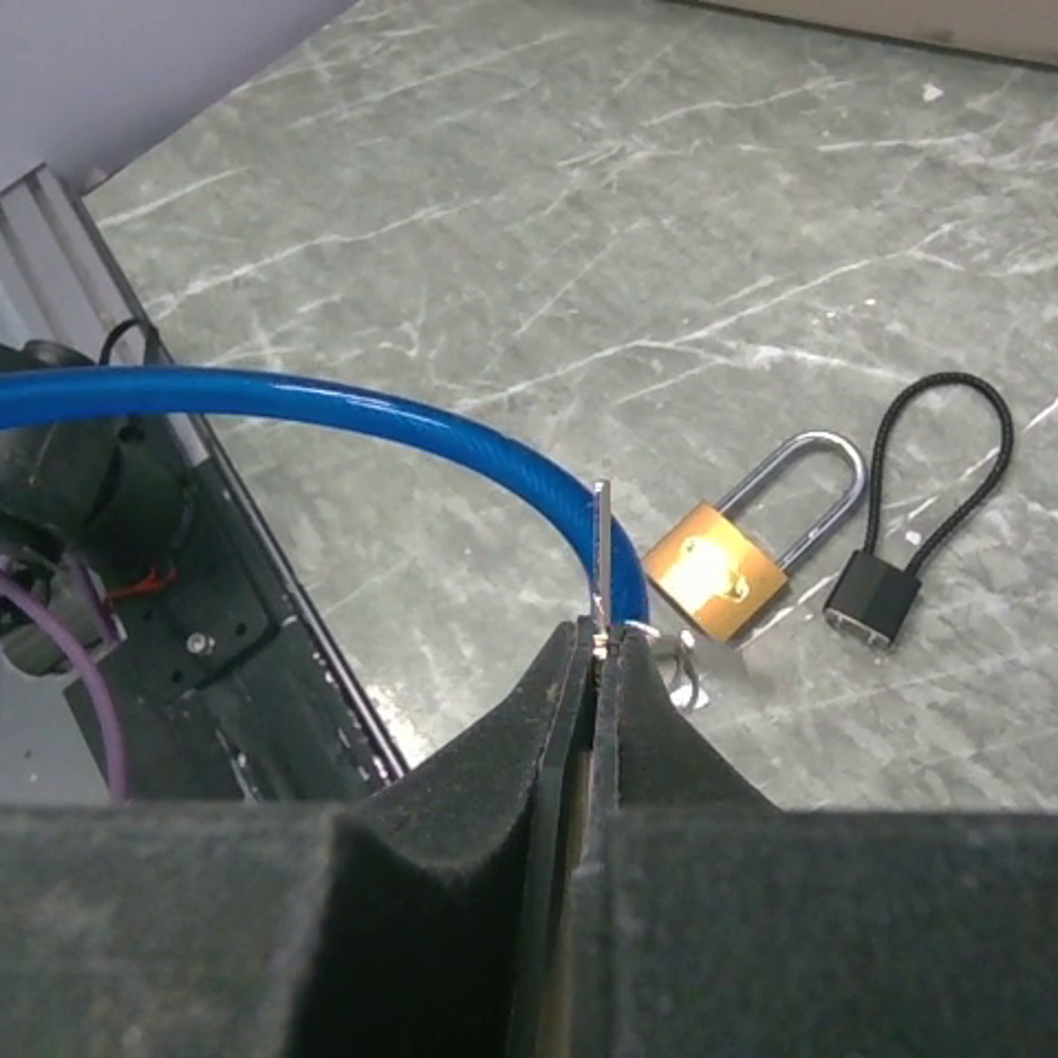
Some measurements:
width (the brass padlock):
2 in
the brass padlock z-depth:
17 in
the brass padlock max extent:
5 in
